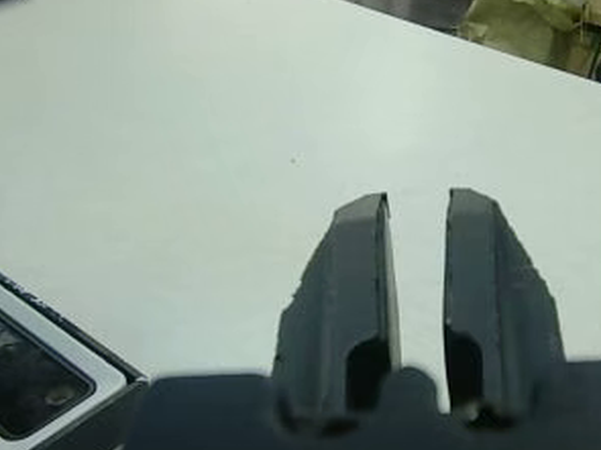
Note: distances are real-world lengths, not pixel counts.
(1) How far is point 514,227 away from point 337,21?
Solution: 0.47 m.
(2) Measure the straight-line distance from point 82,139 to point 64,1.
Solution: 0.35 m.
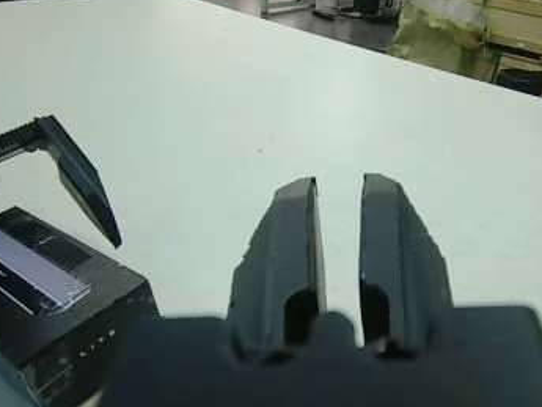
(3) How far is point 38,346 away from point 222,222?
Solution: 0.14 m.
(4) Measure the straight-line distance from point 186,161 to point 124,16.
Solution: 0.54 m.
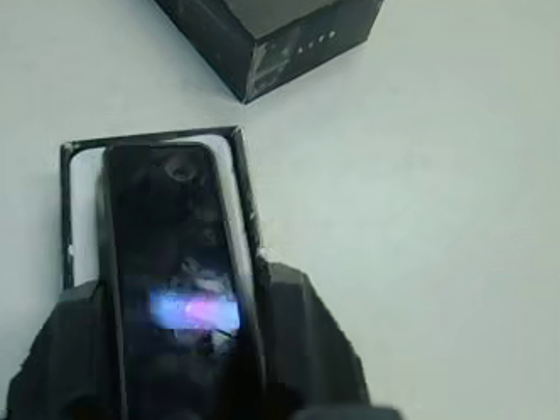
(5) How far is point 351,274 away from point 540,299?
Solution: 0.06 m.
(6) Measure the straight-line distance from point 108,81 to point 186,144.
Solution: 0.06 m.
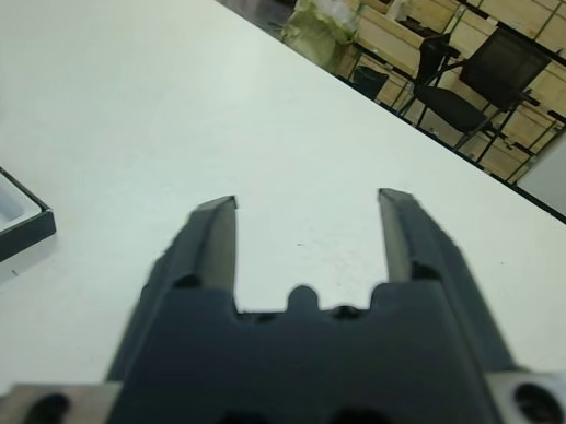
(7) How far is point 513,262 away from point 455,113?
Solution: 1.91 m.
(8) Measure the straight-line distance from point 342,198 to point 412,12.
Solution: 3.05 m.
